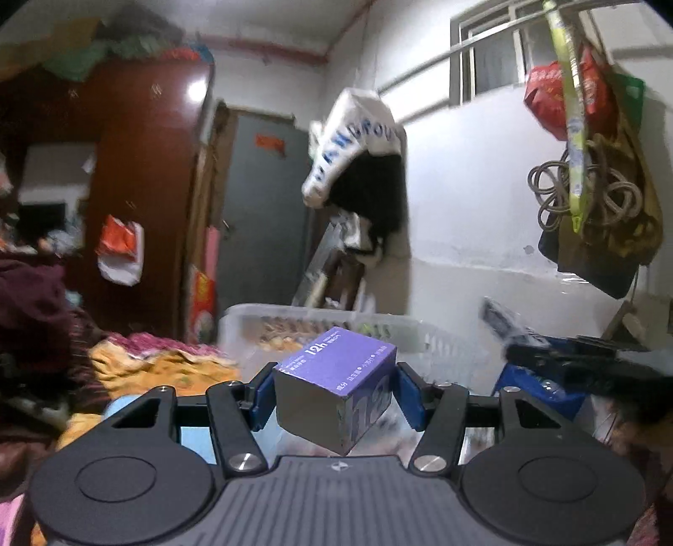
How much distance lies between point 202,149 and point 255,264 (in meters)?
1.132

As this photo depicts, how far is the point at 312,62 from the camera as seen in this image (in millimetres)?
2471

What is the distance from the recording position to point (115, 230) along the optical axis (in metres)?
1.760

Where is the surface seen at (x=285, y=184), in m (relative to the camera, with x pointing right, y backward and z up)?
(-0.445, -2.577, 0.985)

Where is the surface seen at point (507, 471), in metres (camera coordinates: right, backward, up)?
(0.037, -0.053, -0.037)

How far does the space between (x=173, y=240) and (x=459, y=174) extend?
1.890 meters

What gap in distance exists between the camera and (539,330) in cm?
75.1

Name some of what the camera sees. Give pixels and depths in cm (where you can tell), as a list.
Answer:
- purple box (336, 378)
- white plastic basket (252, 323): 39.0 cm

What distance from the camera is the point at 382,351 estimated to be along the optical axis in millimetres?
137

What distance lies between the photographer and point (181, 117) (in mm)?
1822

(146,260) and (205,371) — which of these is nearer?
(205,371)

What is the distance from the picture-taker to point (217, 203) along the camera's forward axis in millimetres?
2428

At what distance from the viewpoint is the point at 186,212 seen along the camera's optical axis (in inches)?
83.88

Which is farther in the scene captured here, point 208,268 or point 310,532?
point 208,268

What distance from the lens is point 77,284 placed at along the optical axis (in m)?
1.723

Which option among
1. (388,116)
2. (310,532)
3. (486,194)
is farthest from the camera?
(388,116)

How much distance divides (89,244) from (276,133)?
5.834 feet

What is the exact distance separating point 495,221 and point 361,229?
661 mm
